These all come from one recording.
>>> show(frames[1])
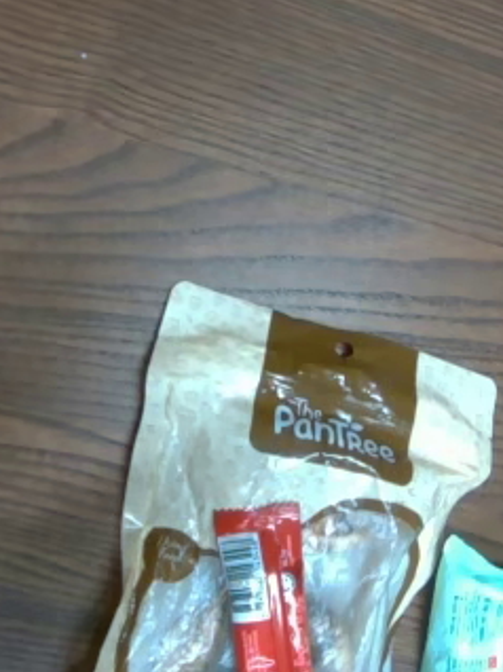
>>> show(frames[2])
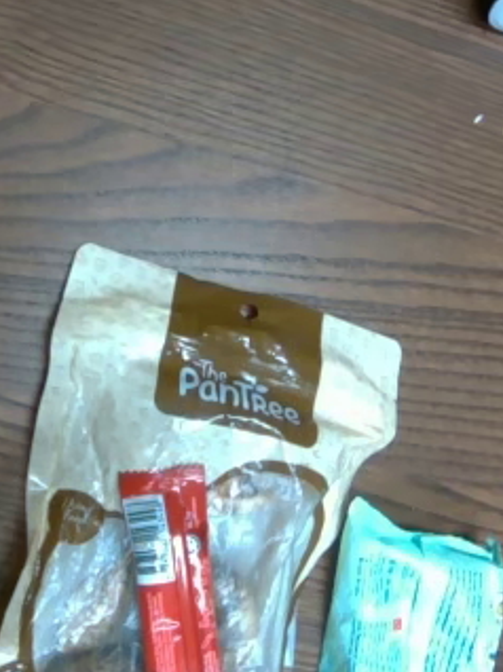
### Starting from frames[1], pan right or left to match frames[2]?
right

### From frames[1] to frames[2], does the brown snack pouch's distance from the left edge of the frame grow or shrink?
shrink

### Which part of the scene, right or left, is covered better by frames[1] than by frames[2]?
left

